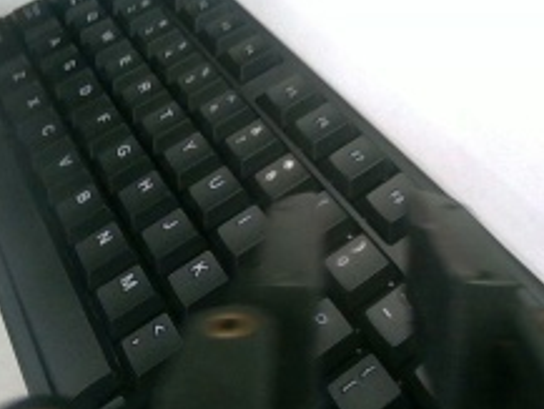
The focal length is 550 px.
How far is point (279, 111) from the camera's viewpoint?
185mm

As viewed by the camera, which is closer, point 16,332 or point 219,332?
point 219,332

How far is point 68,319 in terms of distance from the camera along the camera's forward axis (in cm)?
15.8

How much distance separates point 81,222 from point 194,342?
11.9cm

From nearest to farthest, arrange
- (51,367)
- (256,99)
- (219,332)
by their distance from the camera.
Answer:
(219,332), (51,367), (256,99)

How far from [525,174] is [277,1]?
139mm

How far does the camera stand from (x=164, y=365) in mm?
143

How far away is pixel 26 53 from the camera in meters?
0.234

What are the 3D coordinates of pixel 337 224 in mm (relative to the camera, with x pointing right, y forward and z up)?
(19, 155, -6)

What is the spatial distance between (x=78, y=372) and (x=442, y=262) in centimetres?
10.9

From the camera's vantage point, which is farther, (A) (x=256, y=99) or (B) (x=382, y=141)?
(A) (x=256, y=99)

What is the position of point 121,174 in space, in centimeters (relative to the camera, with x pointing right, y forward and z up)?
(-4.9, 18.4, 1.0)

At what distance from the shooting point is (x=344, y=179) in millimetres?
164

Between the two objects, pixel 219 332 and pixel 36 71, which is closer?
pixel 219 332

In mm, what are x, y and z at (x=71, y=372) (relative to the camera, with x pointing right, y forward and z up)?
(-53, 149, -45)

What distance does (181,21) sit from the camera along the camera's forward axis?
0.229m

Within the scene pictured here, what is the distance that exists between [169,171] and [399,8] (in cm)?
13.0

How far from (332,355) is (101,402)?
0.191 ft

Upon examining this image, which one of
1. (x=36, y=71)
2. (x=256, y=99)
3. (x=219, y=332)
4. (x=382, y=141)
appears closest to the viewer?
(x=219, y=332)

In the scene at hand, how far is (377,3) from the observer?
241 millimetres

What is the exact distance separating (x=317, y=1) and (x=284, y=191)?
0.405 ft

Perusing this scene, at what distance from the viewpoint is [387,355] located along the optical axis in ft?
0.440

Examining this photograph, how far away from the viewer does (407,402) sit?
0.127m
